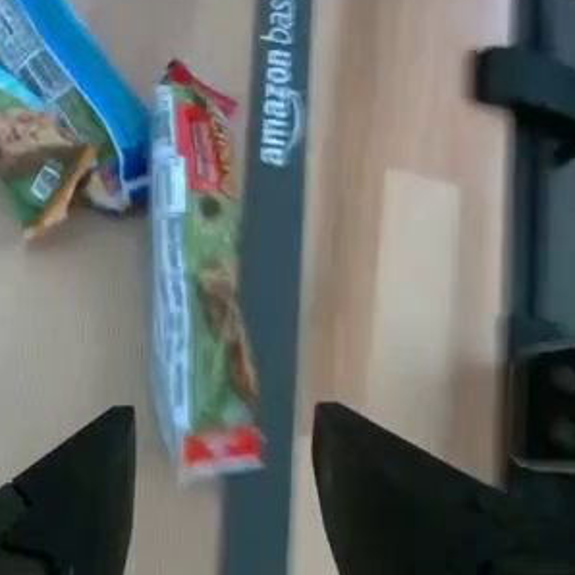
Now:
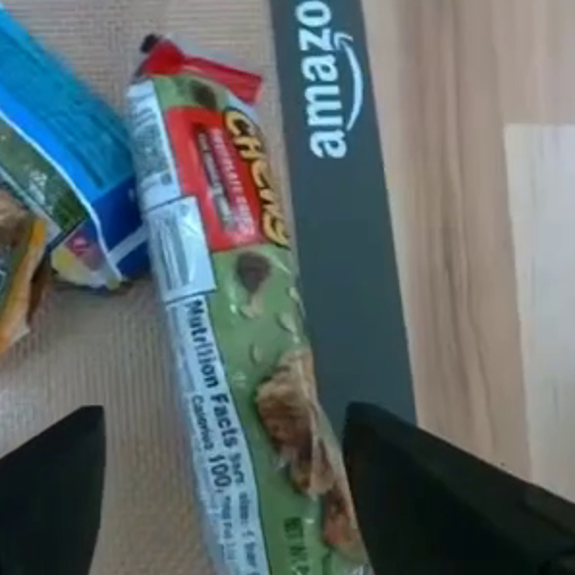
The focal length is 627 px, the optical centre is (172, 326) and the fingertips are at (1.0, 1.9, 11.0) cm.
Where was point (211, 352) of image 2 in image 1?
[177, 248]
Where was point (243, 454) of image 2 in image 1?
[185, 313]
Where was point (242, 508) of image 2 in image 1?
[178, 343]
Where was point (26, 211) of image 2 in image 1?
[80, 142]
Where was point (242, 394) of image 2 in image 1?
[191, 277]
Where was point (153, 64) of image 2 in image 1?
[173, 76]
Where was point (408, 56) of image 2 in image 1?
[333, 115]
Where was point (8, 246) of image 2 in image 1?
[66, 161]
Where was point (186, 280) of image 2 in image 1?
[170, 203]
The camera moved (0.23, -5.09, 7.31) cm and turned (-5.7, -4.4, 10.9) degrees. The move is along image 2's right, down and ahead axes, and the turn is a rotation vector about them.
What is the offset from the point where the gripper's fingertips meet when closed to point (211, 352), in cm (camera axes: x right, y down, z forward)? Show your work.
In image 1: (177, 248)
Lens distortion: small
With the camera's turn undone = (177, 248) rotated by (5.7, 4.4, -10.9) degrees = (204, 180)
Parallax in y = 180 - 352 = -172 px
Pixels from centre = 180 - 326 = -146 px
Depth = (focal length * move down - pixels from centre * move ahead) / parallax = (627 * (-5.09) - (-146) * 7.31) / (-172) = (-3191.43 - (-1067.26)) / (-172) = -2124.17 / (-172) = 12.3 cm
Right of the camera = (x - centre x) * depth / focal length = (211 - 172) * 12.3 / 627 = 0.8 cm
Down from the camera = (y - centre y) * depth / focal length = (352 - 326) * 12.3 / 627 = 0.5 cm
From the fingertips = (right, down, depth) - fingertips = (0.8, 0.5, 12.3) - (1.0, 1.9, 11.0) = (-0.2, -1.4, 1.3) cm
Between the fingers? no
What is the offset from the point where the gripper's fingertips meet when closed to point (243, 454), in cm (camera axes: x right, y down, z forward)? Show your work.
In image 1: (185, 313)
Lens distortion: small
With the camera's turn undone = (185, 313) rotated by (5.7, 4.4, -10.9) degrees = (225, 244)
Parallax in y = 244 - 454 = -210 px
Pixels from centre = 244 - 326 = -82 px
Depth = (focal length * move down - pixels from centre * move ahead) / parallax = (627 * (-5.09) - (-82) * 7.31) / (-210) = (-3191.43 - (-599.42)) / (-210) = -2592.01 / (-210) = 12.3 cm
Right of the camera = (x - centre x) * depth / focal length = (243 - 172) * 12.3 / 627 = 1.4 cm
Down from the camera = (y - centre y) * depth / focal length = (454 - 326) * 12.3 / 627 = 2.5 cm
From the fingertips = (right, down, depth) - fingertips = (1.4, 2.5, 12.3) - (1.0, 1.9, 11.0) = (0.4, 0.6, 1.3) cm
Between the fingers? maybe
